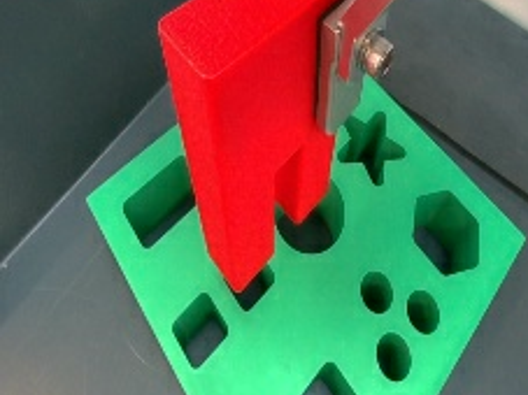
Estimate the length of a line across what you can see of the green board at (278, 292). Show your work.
Actual size: about 24.0 cm
Edge pixels: (166, 351), (477, 189)
Size in pixels = sqrt((477 - 166)^2 + (351 - 189)^2) = 351 px
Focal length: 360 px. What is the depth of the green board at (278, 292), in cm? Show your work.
Distance from the camera = focal length * actual size / size in pixels = 360 * 24.0 / 351 = 24.6 cm
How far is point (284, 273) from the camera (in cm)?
24.4
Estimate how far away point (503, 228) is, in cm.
26.9
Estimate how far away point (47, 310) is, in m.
0.269
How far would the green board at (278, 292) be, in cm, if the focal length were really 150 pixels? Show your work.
Distance from the camera = focal length * actual size / size in pixels = 150 * 24.0 / 351 = 10.3 cm
